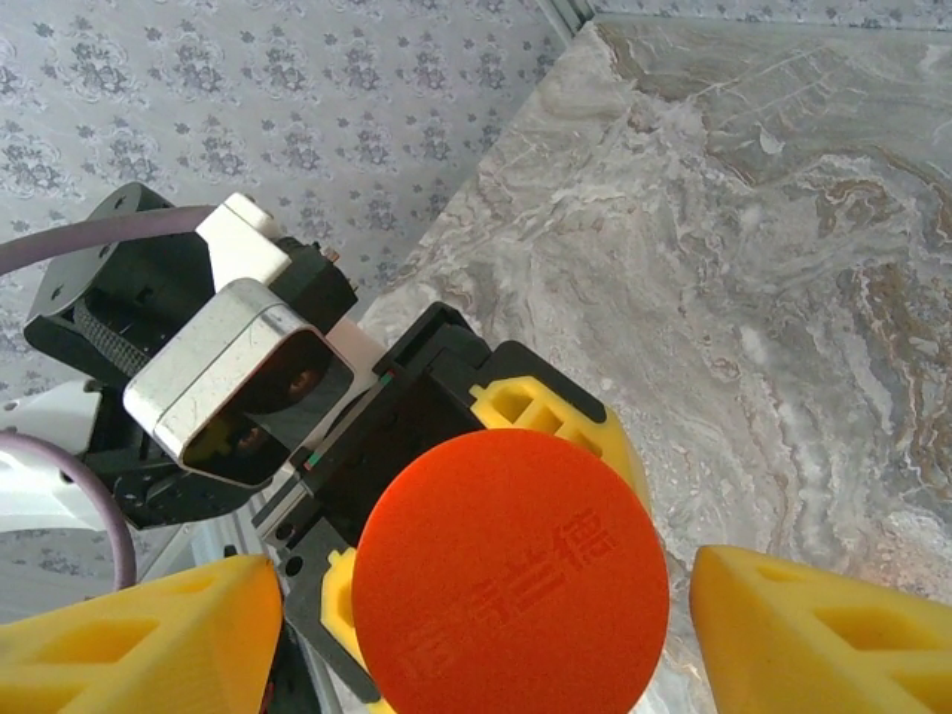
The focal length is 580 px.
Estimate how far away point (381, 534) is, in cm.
9.0
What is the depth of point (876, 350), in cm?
35.8
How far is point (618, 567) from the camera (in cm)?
8.6
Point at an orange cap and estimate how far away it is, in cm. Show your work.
Position in the image: (510, 576)
Opposite edges: (354, 571), (665, 571)
Apparent size = 665 - 354 = 311 px
True size: about 4.7 cm
Depth = focal length * true size / apparent size = 580 * 4.7 / 311 = 8.8 cm
